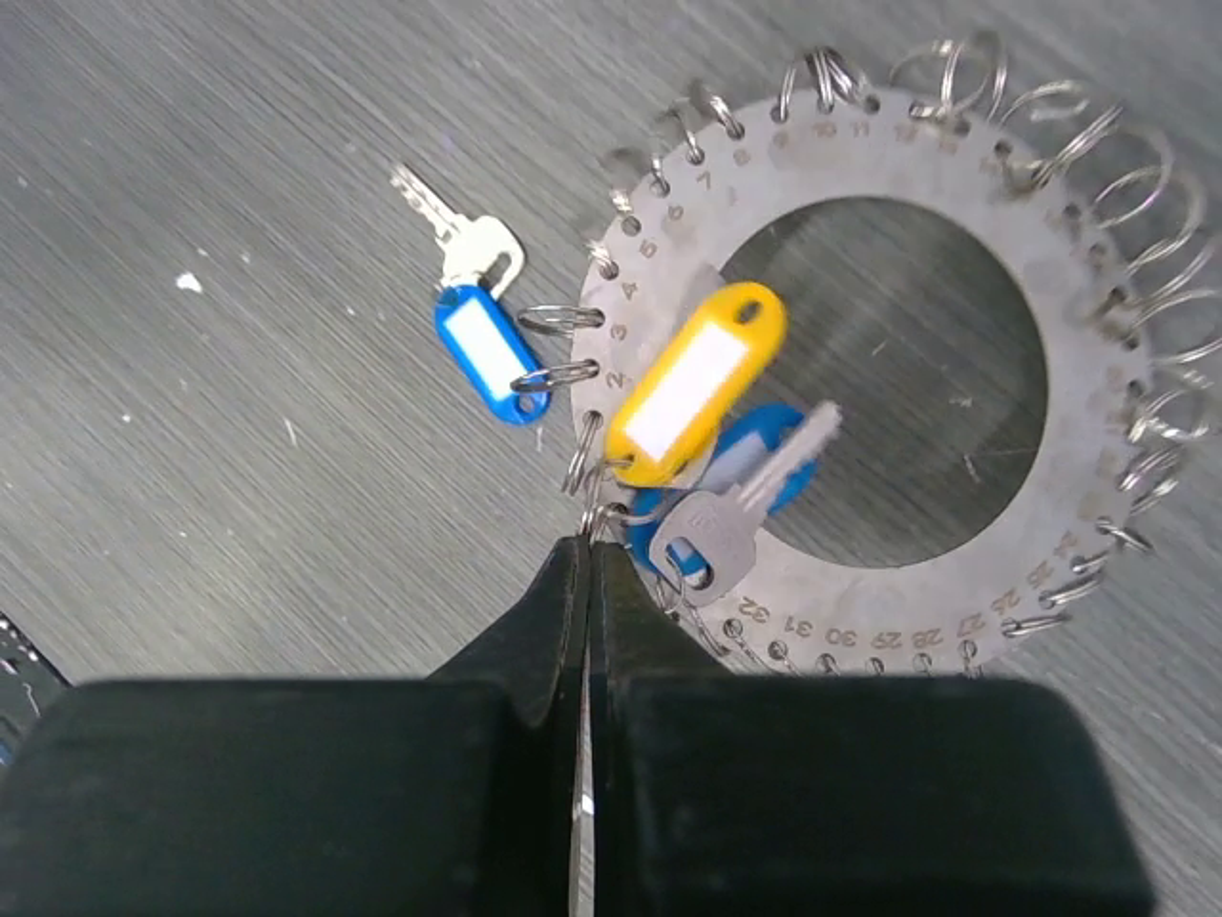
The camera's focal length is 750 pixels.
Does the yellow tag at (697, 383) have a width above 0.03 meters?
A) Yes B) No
B
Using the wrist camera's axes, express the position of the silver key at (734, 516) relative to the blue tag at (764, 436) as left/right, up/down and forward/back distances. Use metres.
0.008 meters left / 0.018 meters down / 0.006 meters back
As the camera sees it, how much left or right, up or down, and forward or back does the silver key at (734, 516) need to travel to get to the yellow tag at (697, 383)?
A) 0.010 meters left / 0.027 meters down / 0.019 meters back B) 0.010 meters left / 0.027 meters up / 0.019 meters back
B
